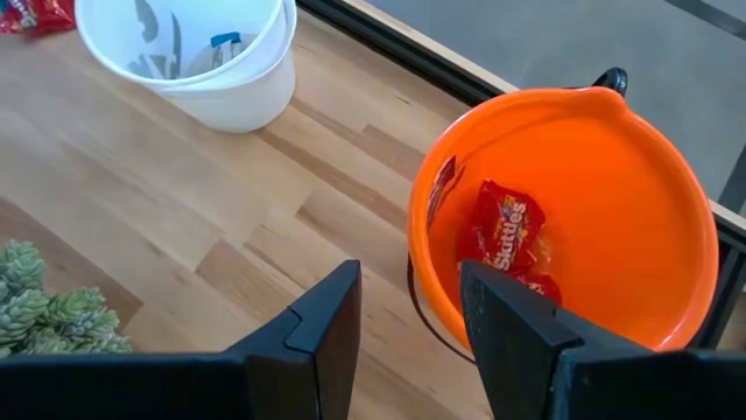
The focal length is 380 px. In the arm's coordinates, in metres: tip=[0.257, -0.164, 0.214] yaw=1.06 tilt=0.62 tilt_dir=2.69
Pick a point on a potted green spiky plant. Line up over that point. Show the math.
Potted green spiky plant: pixel (58, 324)
Going straight down, the gripper lands at: (403, 299)
Error right in the image ≈ -0.221 m
Error up in the image ≈ -0.021 m
Image right, in the arm's axes = (cos(yaw), sin(yaw)) = (cos(1.06), sin(1.06)) = (0.489, 0.872)
Image up, in the arm's axes = (-sin(yaw), cos(yaw)) = (-0.872, 0.489)
Move = error right × image right + error up × image up = -0.221 × (0.489, 0.872) + (-0.021) × (-0.872, 0.489) = (-0.090, -0.203) m
Goal = tip + move = (0.257, -0.164) + (-0.090, -0.203) = (0.167, -0.367) m
Length of the move = √((-0.090)² + (-0.203)²) = 0.222 m
Lined up before moving (within 0.02 m)? 0.222 ≥ 0.02, so no
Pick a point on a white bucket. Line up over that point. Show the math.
White bucket: pixel (146, 35)
Going straight down, the gripper lands at: (403, 299)
Error right in the image ≈ -0.220 m
Error up in the image ≈ 0.217 m
Image right, in the arm's axes = (cos(yaw), sin(yaw)) = (cos(1.06), sin(1.06)) = (0.489, 0.872)
Image up, in the arm's axes = (-sin(yaw), cos(yaw)) = (-0.872, 0.489)
Move = error right × image right + error up × image up = -0.220 × (0.489, 0.872) + 0.217 × (-0.872, 0.489) = (-0.297, -0.086) m
Goal = tip + move = (0.257, -0.164) + (-0.297, -0.086) = (-0.040, -0.250) m
Length of the move = √((-0.297)² + (-0.086)²) = 0.309 m
Lined up before moving (within 0.02 m)? 0.309 ≥ 0.02, so no
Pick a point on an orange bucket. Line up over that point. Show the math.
Orange bucket: pixel (557, 141)
Going straight down, the gripper lands at: (403, 299)
Error right in the image ≈ 0.102 m
Error up in the image ≈ 0.100 m
Image right, in the arm's axes = (cos(yaw), sin(yaw)) = (cos(1.06), sin(1.06)) = (0.489, 0.872)
Image up, in the arm's axes = (-sin(yaw), cos(yaw)) = (-0.872, 0.489)
Move = error right × image right + error up × image up = 0.102 × (0.489, 0.872) + 0.100 × (-0.872, 0.489) = (-0.037, 0.138) m
Goal = tip + move = (0.257, -0.164) + (-0.037, 0.138) = (0.220, -0.026) m
Length of the move = √((-0.037)² + 0.138²) = 0.143 m
Lined up before moving (within 0.02 m)? 0.143 ≥ 0.02, so no
